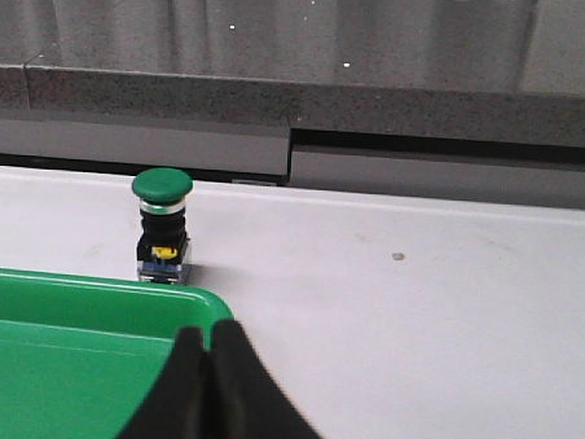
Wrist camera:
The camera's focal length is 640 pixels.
Looking through the camera, the green button at (162,187) is about 39.1 centimetres away.
The sideways correction needed to align the end effector with the green button at (162,187) is 3.0 centimetres left.
